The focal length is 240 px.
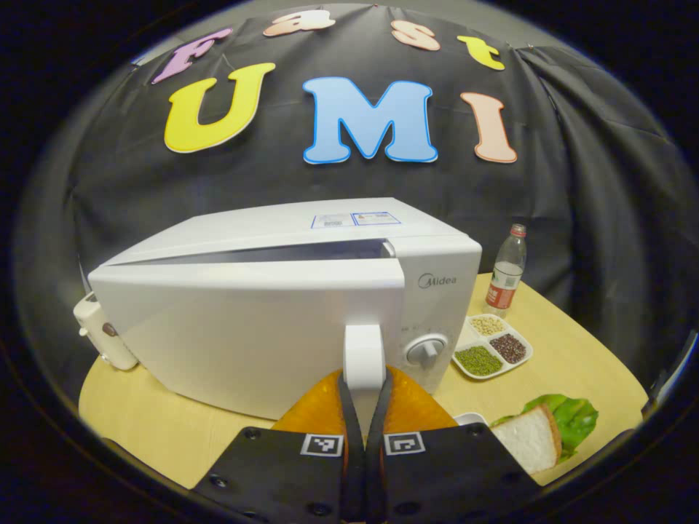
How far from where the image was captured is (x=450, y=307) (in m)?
0.182

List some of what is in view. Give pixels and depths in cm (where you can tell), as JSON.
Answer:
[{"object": "plastic bottle", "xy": [506, 271], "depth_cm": 36.7}, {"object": "pale wooden table", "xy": [135, 422]}, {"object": "microwave", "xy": [287, 225], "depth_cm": 22.5}, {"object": "door", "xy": [244, 327], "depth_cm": 13.9}]

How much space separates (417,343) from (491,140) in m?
0.707

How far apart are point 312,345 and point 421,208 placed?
1.800ft

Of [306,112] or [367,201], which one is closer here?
[367,201]

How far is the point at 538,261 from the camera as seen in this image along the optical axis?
606 mm

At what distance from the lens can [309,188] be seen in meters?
0.557

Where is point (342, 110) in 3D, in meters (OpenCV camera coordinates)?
(-0.024, -0.442, 0.482)

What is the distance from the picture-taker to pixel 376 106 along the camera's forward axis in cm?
48.3

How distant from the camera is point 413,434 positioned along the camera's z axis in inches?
2.40

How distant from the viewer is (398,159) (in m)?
0.545

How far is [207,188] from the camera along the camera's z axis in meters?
0.498

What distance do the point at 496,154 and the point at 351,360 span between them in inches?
29.55

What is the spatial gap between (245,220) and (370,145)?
423 mm

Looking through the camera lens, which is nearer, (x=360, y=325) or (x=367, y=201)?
(x=360, y=325)

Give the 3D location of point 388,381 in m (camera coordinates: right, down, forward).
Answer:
(0.020, 0.074, 0.110)

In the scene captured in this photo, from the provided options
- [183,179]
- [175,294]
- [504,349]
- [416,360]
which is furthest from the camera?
[183,179]

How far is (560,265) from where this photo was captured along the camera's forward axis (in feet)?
1.949
